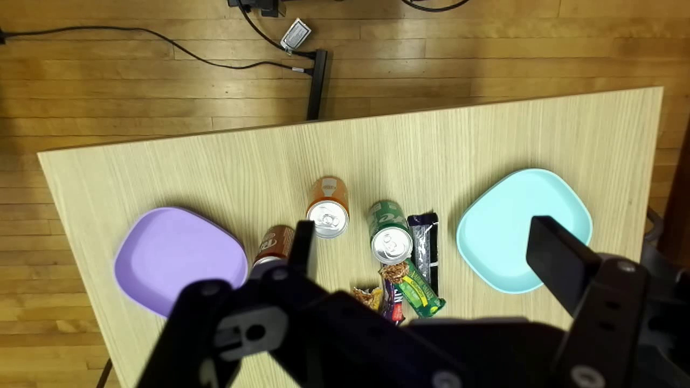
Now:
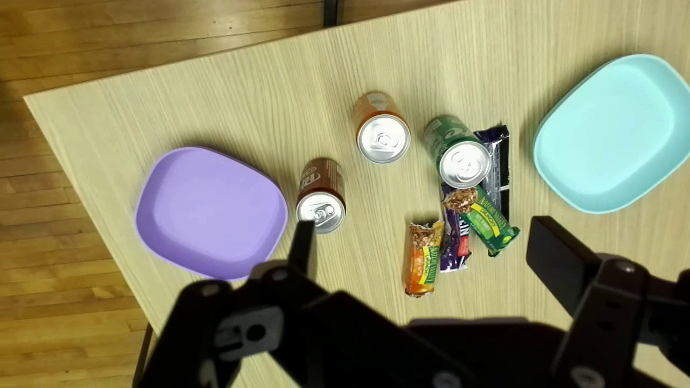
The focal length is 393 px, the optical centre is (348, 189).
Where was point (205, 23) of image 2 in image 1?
[204, 86]
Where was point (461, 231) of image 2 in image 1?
[395, 299]
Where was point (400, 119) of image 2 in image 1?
[341, 205]
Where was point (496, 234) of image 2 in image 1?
[424, 303]
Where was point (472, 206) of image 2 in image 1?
[404, 278]
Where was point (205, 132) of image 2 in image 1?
[186, 195]
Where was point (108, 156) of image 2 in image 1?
[100, 207]
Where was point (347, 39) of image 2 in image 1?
[310, 134]
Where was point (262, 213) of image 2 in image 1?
[226, 267]
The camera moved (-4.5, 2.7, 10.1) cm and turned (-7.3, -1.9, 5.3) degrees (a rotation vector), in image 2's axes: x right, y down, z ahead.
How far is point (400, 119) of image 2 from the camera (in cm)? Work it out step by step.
Match in image 1: (341, 205)
Lens distortion: small
Corrected for the turn = (341, 205) rotated by (7.3, 1.9, -5.3) degrees = (353, 155)
Parallax in x = 353 − 400 = -47 px
Pixels from centre = 353 − 348 = 5 px
Depth = (focal length × move right − pixels from centre × move ahead) ÷ parallax = (393 × (-4.5) − 5 × 10.1) ÷ (-47) = (-1768.5 − 50.5) ÷ (-47) = -1819 ÷ (-47) = 38.7 cm
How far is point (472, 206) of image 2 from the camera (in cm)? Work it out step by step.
Match in image 1: (404, 278)
Lens distortion: small
Corrected for the turn = (404, 278) rotated by (7.3, 1.9, -5.3) degrees = (422, 221)
Parallax in x = 422 − 472 = -50 px
Pixels from centre = 422 − 348 = 74 px
Depth = (focal length × move right − pixels from centre × move ahead) ÷ parallax = (393 × (-4.5) − 74 × 10.1) ÷ (-50) = (-1768.5 − 747.4) ÷ (-50) = -2515.9 ÷ (-50) = 50.3 cm
